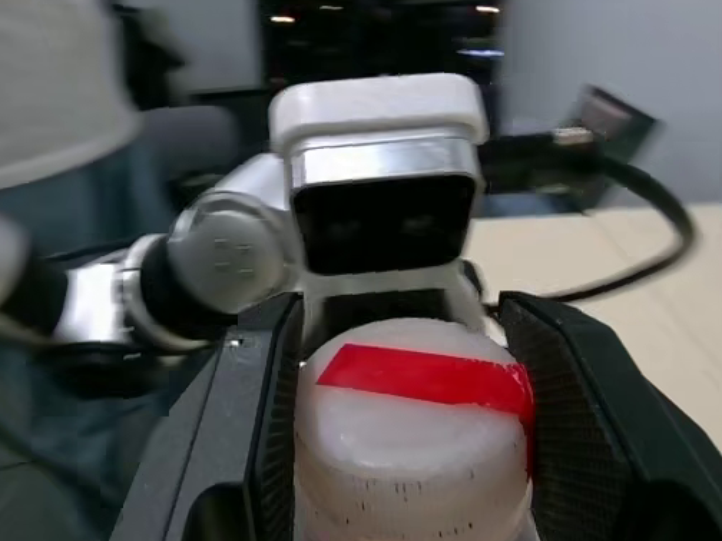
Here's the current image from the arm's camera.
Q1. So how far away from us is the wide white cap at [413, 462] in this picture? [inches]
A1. 3.1

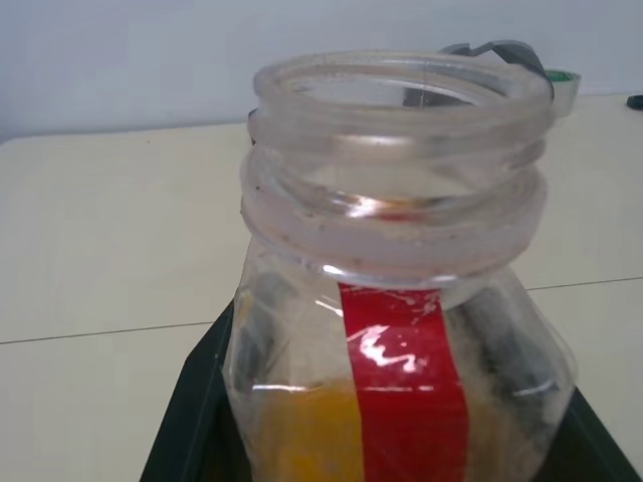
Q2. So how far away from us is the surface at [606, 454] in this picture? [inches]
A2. 2.4

